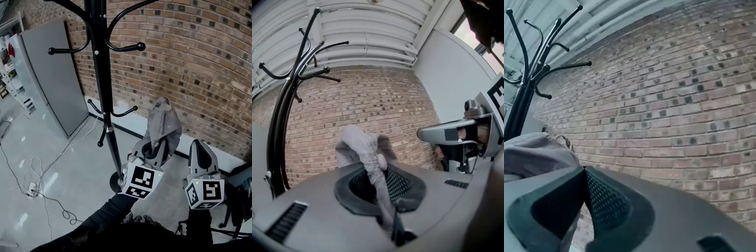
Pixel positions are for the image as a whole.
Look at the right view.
nearest to cam (pixel (x=699, y=87)|pixel (x=544, y=177)): pixel (x=544, y=177)
nearest to cam (the cap at (x=530, y=154)|pixel (x=589, y=13)): the cap at (x=530, y=154)
nearest to cam (the stand at (x=525, y=81)|pixel (x=518, y=50)): the stand at (x=525, y=81)
nearest to cam (pixel (x=531, y=52)|pixel (x=514, y=119)): pixel (x=514, y=119)
pixel (x=571, y=112) distance to camera: 114.1cm
straight-line distance the stand at (x=525, y=81) to the cap at (x=530, y=154): 31.0cm
Euclidean pixel (x=518, y=50)–pixel (x=514, y=119): 244.2cm
